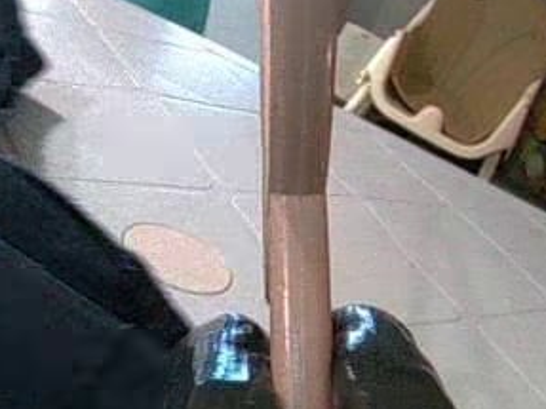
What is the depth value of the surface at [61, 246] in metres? 0.229 m
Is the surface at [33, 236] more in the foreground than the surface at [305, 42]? No
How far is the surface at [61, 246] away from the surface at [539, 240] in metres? 0.471 m
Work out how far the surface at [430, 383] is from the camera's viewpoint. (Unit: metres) 0.078 m
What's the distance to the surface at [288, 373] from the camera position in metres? 0.079 m
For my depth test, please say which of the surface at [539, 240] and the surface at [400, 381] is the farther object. The surface at [539, 240]
